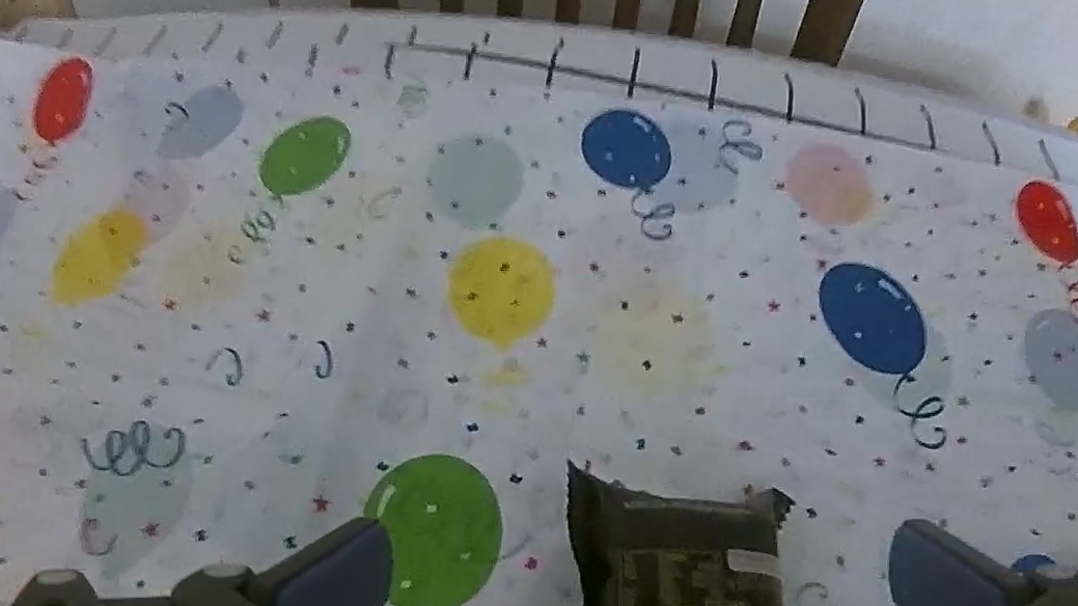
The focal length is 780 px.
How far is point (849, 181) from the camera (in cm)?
33.3
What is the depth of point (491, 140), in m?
0.314
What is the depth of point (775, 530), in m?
0.216
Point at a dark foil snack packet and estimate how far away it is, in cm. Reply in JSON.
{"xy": [679, 579], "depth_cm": 19.3}
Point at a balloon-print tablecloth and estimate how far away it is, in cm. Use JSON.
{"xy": [559, 283], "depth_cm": 28.0}
